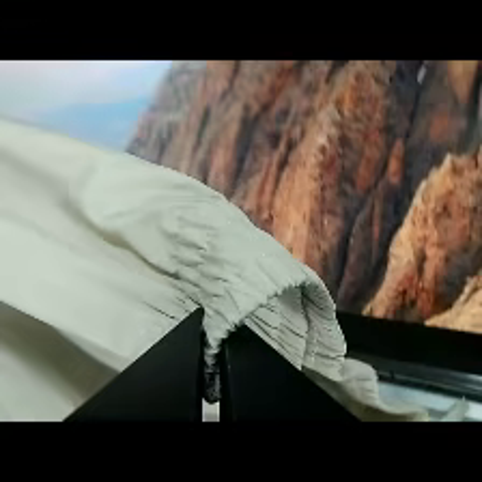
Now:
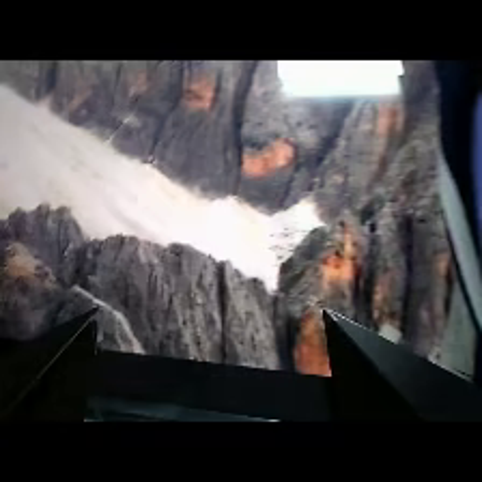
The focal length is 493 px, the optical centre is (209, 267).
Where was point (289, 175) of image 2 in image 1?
out of view
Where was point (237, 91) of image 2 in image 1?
out of view
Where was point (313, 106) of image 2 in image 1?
out of view
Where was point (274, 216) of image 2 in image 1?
out of view
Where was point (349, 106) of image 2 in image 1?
out of view
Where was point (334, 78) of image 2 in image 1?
out of view
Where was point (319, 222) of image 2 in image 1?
out of view
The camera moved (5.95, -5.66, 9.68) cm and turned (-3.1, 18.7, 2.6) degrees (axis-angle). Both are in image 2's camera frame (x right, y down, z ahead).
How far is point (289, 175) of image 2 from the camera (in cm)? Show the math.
Match in image 1: out of view, so can't triangulate
Estimated depth: about 38.2 cm
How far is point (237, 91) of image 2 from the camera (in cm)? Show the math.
Match in image 1: out of view, so can't triangulate
Estimated depth: about 39.3 cm
